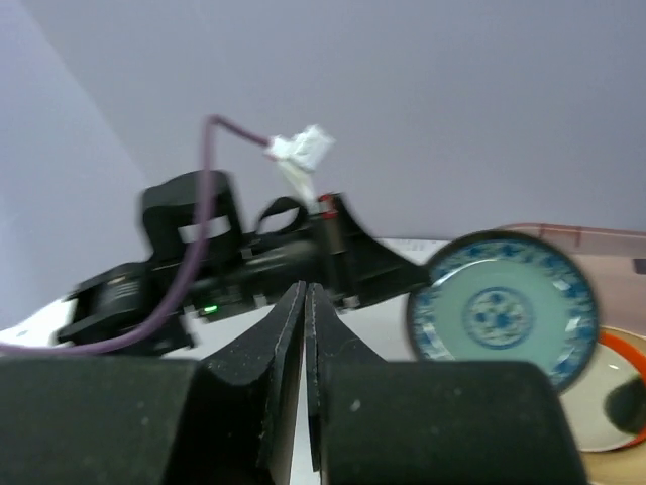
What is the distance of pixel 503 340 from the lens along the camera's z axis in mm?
322

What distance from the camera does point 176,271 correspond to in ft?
0.972

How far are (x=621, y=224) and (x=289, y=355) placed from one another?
74.4 cm

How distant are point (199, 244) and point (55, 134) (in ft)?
2.511

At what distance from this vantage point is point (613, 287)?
585 mm

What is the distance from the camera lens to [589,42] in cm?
48.4

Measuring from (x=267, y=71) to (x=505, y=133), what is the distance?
15.96 inches

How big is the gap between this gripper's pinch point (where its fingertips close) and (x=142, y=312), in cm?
19.2

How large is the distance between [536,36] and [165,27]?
60.0 centimetres

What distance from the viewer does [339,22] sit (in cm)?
58.1

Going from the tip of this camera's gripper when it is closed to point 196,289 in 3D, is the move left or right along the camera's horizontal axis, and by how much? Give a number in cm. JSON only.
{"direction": "left", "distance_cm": 9.1}

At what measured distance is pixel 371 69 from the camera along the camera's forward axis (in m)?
0.612

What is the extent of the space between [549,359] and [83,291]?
0.364m

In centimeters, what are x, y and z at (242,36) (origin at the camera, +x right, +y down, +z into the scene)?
(-13.4, -35.3, 65.4)

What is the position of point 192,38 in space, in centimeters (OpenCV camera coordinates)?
(-23.1, -37.0, 69.1)

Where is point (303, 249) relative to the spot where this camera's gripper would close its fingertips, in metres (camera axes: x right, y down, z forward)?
(-0.010, -0.016, 0.174)

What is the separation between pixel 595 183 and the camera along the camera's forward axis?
1.986 ft

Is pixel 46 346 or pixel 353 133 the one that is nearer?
pixel 46 346

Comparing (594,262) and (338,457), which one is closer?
(338,457)

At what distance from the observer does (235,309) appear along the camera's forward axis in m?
0.318

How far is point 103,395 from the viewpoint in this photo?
0.032m

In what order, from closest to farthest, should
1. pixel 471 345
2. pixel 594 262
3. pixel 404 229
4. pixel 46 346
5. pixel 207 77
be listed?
pixel 46 346
pixel 471 345
pixel 594 262
pixel 207 77
pixel 404 229

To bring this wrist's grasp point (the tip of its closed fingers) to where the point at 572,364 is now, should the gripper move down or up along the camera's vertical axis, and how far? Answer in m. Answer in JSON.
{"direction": "down", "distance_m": 0.068}

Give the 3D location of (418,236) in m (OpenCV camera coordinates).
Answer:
(0.199, -0.024, 0.827)

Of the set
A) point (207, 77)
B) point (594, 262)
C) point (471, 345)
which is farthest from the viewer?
point (207, 77)

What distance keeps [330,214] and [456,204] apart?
1.567 ft
